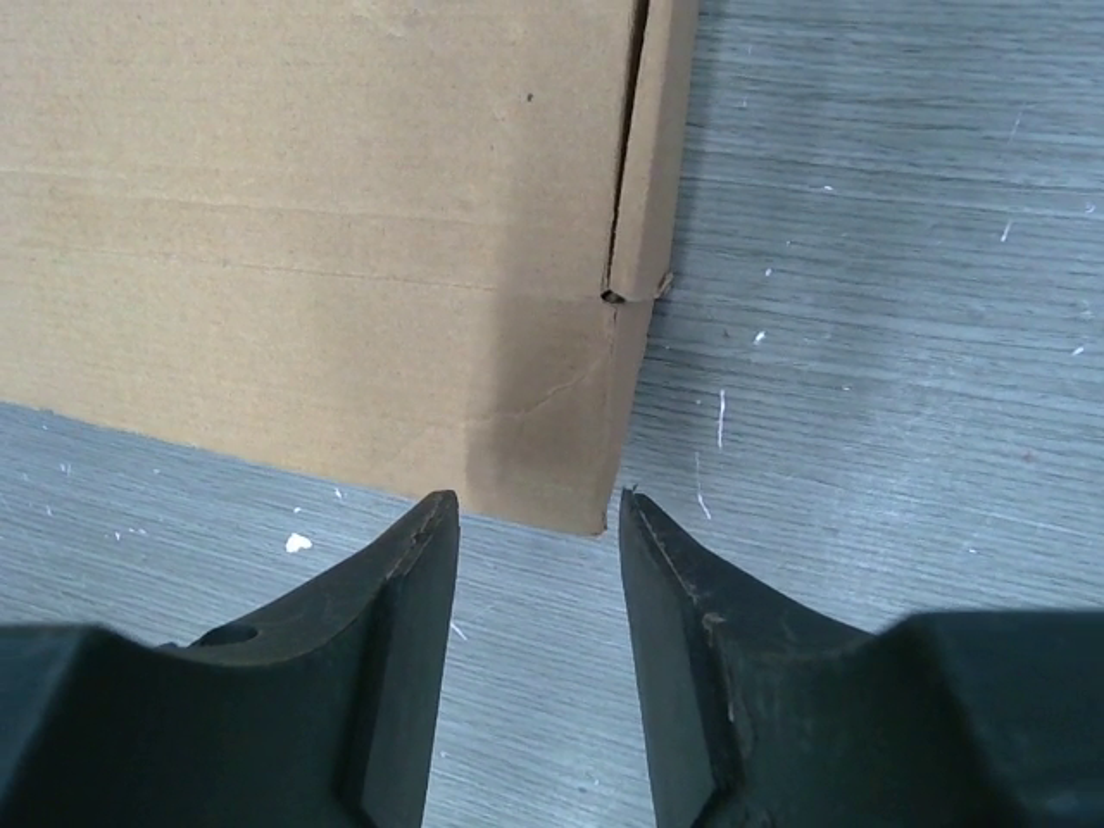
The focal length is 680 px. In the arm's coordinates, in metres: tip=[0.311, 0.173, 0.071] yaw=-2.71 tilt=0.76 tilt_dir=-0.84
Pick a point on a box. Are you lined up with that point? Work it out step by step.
Box: at (342, 240)
Spot straight below the gripper: (553, 483)
Error right in the image ≈ -0.057 m
Error up in the image ≈ 0.060 m
Image right, in the arm's axes = (cos(yaw), sin(yaw)) = (cos(-2.71), sin(-2.71)) = (-0.908, -0.418)
Image up, in the arm's axes = (-sin(yaw), cos(yaw)) = (0.418, -0.908)
Move = error right * image right + error up * image up = -0.057 * (-0.908, -0.418) + 0.060 * (0.418, -0.908) = (0.077, -0.031) m
Goal = tip + move = (0.311, 0.173) + (0.077, -0.031) = (0.388, 0.142) m
Distance to move = sqrt(0.077^2 + (-0.031)^2) = 0.083 m
Lined up (within 0.02 m)? 0.083 >= 0.02, so no
